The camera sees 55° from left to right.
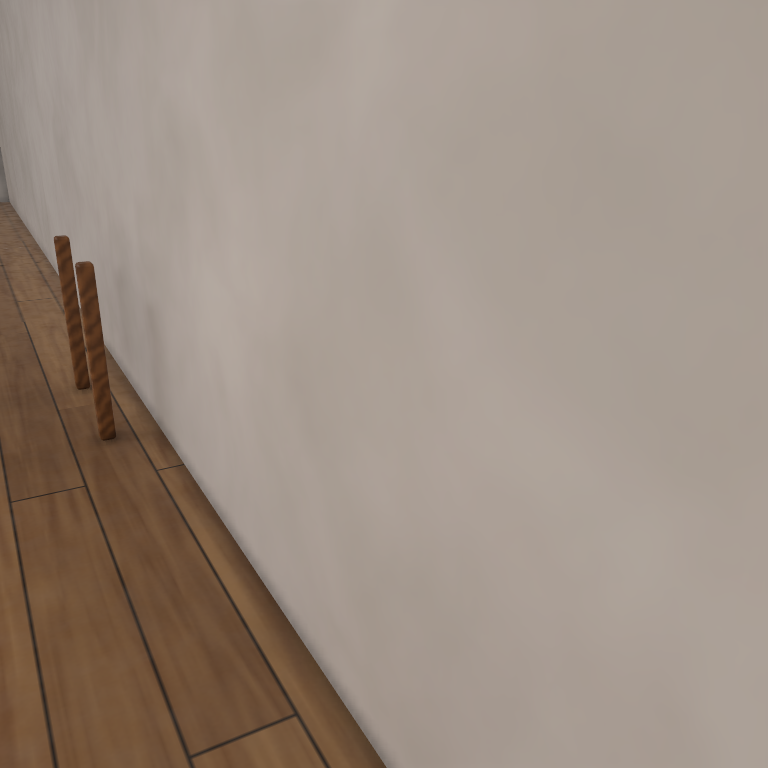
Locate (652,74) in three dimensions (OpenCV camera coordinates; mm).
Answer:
(141, -162, 386)

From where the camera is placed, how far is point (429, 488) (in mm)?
667

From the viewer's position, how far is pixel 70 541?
4.281 feet

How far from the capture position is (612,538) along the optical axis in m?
0.471

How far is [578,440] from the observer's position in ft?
1.585

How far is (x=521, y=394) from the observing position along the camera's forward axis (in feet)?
1.730

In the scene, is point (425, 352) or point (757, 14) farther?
point (425, 352)

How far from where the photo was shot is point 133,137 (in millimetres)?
1486

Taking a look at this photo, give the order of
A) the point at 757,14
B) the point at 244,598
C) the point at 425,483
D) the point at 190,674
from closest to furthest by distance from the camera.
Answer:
the point at 757,14, the point at 425,483, the point at 190,674, the point at 244,598

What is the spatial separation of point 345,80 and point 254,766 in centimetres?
76.5

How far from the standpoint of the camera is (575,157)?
44.3cm

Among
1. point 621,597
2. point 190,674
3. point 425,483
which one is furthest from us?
point 190,674

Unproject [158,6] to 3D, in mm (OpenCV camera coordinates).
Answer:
(-359, -601, 1171)

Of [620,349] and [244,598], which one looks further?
[244,598]

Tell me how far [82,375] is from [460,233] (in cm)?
165.4

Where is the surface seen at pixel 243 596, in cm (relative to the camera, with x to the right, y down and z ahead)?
(-22.3, 33.7, 116.6)

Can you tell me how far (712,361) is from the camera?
1.258ft

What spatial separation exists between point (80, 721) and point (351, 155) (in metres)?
0.769

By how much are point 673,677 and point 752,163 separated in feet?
0.978

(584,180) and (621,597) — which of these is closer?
(584,180)

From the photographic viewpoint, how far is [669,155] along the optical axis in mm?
385

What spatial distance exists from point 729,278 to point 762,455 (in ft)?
0.295

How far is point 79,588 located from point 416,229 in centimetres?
89.2
